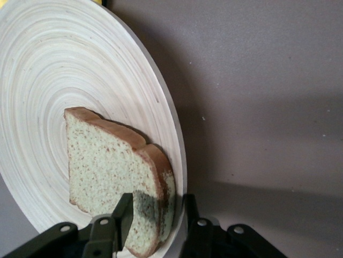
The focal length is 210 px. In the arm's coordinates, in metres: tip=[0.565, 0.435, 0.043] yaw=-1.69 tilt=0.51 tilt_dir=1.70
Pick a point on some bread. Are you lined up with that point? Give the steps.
Bread: pixel (112, 172)
Where the gripper would land: (159, 205)
Error right in the picture ≈ -0.044 m
Error up in the picture ≈ 0.021 m
Picture right, in the arm's axes = (cos(yaw), sin(yaw)) = (cos(-1.69), sin(-1.69)) = (-0.119, -0.993)
Picture up, in the arm's axes = (-sin(yaw), cos(yaw)) = (0.993, -0.119)
Move = error right × picture right + error up × picture up = -0.044 × (-0.119, -0.993) + 0.021 × (0.993, -0.119) = (0.026, 0.041) m
Target = tip + move = (0.565, 0.435) + (0.026, 0.041) = (0.591, 0.476) m
Distance to move = √(0.026² + 0.041²) = 0.049 m
Lined up (within 0.02 m)? 0.049 ≥ 0.02, so no
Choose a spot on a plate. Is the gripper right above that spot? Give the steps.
Plate: pixel (64, 59)
Where the gripper would land: (159, 205)
Error right in the picture ≈ -0.132 m
Error up in the picture ≈ 0.119 m
Picture right, in the arm's axes = (cos(yaw), sin(yaw)) = (cos(-1.69), sin(-1.69)) = (-0.119, -0.993)
Picture up, in the arm's axes = (-sin(yaw), cos(yaw)) = (0.993, -0.119)
Move = error right × picture right + error up × picture up = -0.132 × (-0.119, -0.993) + 0.119 × (0.993, -0.119) = (0.134, 0.117) m
Target = tip + move = (0.565, 0.435) + (0.134, 0.117) = (0.699, 0.552) m
Distance to move = √(0.134² + 0.117²) = 0.178 m
Lined up (within 0.02 m)? 0.178 ≥ 0.02, so no
